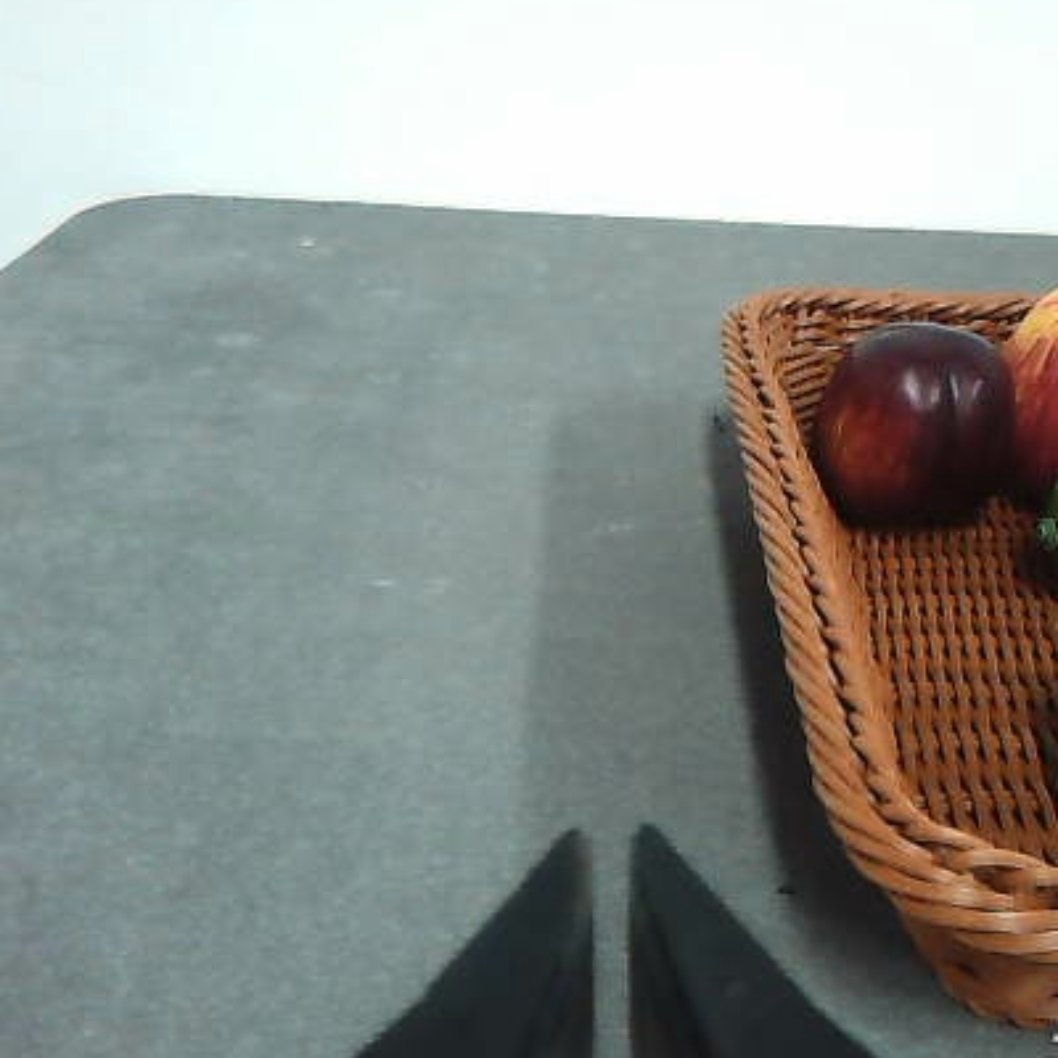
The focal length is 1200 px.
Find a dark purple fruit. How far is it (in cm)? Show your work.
Position in the image: (919, 403)
Opposite edges: (815, 424), (1011, 424)
Size in pixels = 1011 - 815 = 196 px
True size ~ 6.0 cm
Depth = focal length * true size / size in pixels = 1200 * 6.0 / 196 = 36.7 cm
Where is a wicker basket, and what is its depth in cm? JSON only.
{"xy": [929, 638], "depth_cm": 34.4}
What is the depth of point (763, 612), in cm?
36.9
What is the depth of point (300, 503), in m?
0.412
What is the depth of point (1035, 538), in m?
0.389
